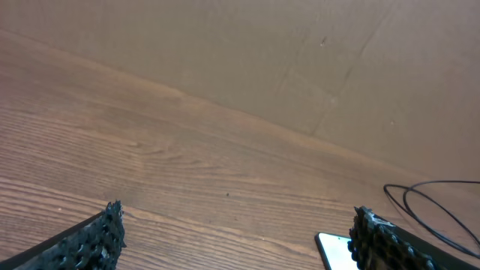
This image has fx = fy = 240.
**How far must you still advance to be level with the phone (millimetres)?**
169

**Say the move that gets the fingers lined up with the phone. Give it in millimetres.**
right: 130, then down: 216

